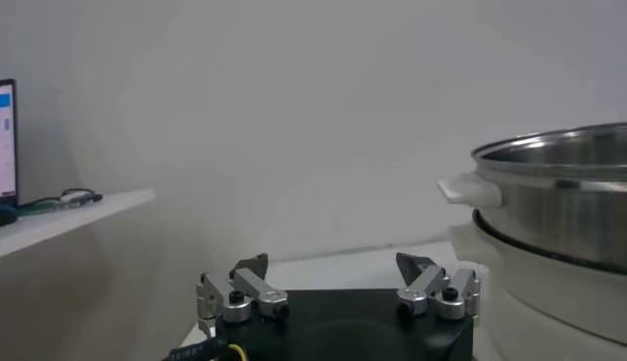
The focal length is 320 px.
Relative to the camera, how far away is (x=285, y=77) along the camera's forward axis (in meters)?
0.647

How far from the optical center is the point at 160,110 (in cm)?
67.7

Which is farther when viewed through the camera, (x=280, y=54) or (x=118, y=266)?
(x=118, y=266)

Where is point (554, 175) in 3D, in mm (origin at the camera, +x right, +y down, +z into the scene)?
(171, -6, 230)

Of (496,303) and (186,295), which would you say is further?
(186,295)

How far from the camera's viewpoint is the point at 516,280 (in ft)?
0.934

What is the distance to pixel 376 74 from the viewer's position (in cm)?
63.2

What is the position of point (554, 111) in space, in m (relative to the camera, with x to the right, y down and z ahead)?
(0.464, -0.140, 0.620)

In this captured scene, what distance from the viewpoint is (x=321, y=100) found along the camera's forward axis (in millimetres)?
649

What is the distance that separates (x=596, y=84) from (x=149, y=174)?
91.8 cm

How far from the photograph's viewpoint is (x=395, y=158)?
2.164ft

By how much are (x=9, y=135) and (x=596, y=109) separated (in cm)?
112.5

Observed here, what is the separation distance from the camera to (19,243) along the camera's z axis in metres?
0.349

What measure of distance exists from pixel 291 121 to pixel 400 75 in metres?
0.234

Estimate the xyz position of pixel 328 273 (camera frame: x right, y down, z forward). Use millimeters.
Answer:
(23, 170, 611)

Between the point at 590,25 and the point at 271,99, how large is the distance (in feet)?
2.002

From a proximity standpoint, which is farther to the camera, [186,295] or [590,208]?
[186,295]

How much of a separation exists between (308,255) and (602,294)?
0.537m

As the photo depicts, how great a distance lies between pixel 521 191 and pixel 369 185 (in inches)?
16.45

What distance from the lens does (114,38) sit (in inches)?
25.91

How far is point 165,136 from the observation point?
68.5cm

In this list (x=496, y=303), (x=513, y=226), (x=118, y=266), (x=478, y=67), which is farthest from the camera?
(x=118, y=266)

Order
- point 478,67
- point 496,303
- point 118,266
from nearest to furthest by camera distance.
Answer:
point 496,303 < point 478,67 < point 118,266
